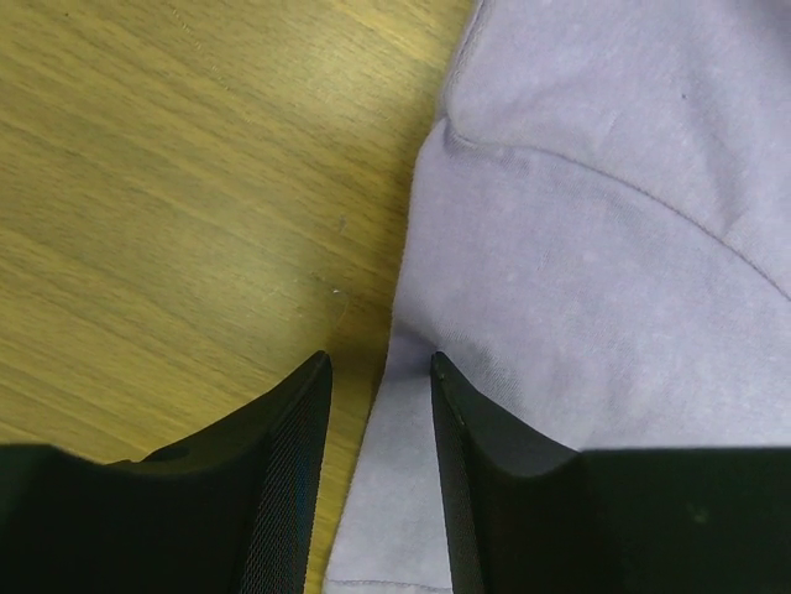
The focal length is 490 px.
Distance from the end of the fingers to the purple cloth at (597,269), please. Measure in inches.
about 2.8 inches
